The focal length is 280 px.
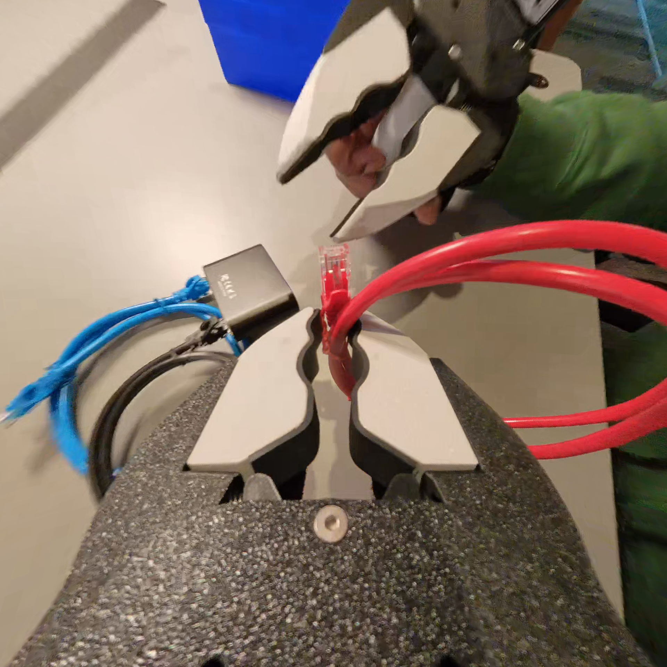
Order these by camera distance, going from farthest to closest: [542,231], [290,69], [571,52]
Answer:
[571,52] → [290,69] → [542,231]

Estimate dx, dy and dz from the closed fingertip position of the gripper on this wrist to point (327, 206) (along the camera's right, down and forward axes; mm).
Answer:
(-6, -116, 134)

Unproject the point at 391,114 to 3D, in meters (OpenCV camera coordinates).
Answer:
(0.035, -0.131, 0.168)

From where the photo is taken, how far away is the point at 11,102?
0.289 m

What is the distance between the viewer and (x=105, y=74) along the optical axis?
12.45 inches

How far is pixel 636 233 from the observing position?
0.065m

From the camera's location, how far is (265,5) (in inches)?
9.79

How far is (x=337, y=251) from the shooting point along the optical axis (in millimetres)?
115

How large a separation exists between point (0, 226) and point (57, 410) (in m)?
0.183

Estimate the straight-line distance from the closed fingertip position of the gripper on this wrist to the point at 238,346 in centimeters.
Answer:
10.3

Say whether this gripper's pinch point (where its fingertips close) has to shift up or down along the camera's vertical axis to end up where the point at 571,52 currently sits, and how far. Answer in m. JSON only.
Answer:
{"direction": "up", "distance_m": 1.966}

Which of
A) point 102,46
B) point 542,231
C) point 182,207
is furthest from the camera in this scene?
point 102,46

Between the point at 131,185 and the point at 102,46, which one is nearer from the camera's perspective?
the point at 131,185

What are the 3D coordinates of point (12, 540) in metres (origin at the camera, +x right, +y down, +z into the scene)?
(-0.191, 0.123, 0.166)

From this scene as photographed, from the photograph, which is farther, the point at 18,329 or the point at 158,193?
the point at 158,193

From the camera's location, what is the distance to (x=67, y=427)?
0.181 m

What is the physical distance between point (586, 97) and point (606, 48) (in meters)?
3.154

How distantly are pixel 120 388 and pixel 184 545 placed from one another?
0.565ft

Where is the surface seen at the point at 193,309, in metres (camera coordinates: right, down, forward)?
(-0.109, -0.019, 0.217)

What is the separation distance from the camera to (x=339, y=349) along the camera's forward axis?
117mm

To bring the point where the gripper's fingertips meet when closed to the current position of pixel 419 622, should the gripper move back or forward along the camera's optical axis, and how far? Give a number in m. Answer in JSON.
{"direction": "back", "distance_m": 0.104}

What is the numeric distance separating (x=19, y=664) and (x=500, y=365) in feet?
0.877

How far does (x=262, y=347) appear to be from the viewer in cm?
9.9

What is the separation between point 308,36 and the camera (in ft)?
0.854

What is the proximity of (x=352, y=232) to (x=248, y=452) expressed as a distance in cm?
10.6

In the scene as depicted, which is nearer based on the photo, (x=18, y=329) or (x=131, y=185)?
(x=18, y=329)

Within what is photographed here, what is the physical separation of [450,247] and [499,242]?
0.44 inches
